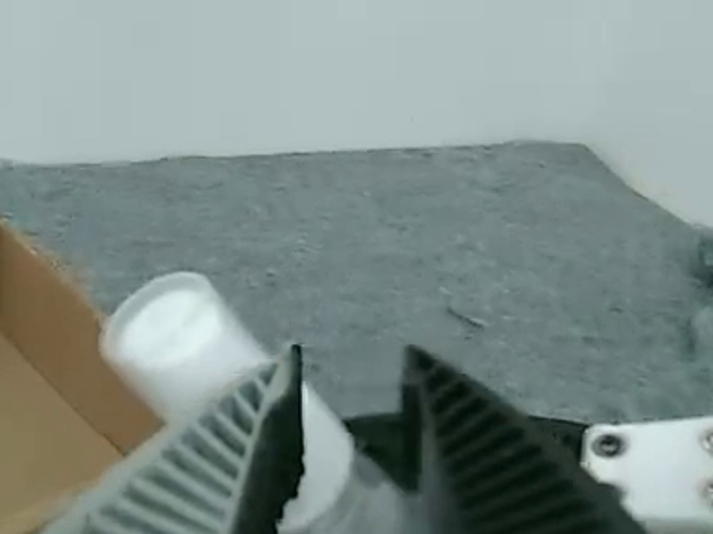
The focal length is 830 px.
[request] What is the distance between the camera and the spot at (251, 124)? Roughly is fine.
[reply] Its depth is about 69 centimeters.
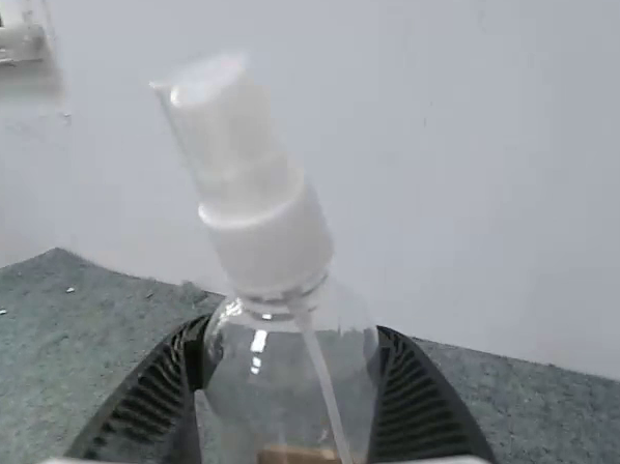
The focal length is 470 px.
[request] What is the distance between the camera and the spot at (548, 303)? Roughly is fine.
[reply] Its depth is about 34 centimeters.
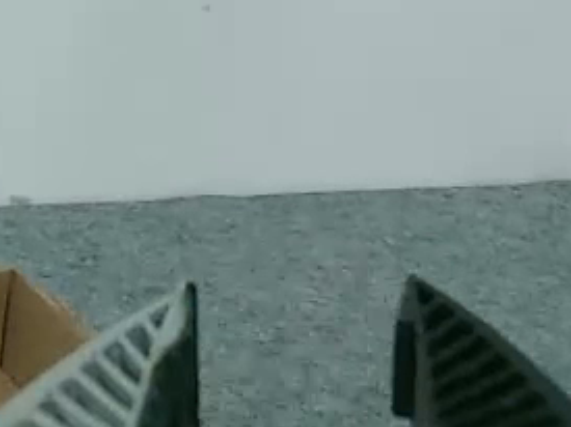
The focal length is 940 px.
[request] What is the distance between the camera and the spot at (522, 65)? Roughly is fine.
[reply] Its depth is about 81 centimeters.
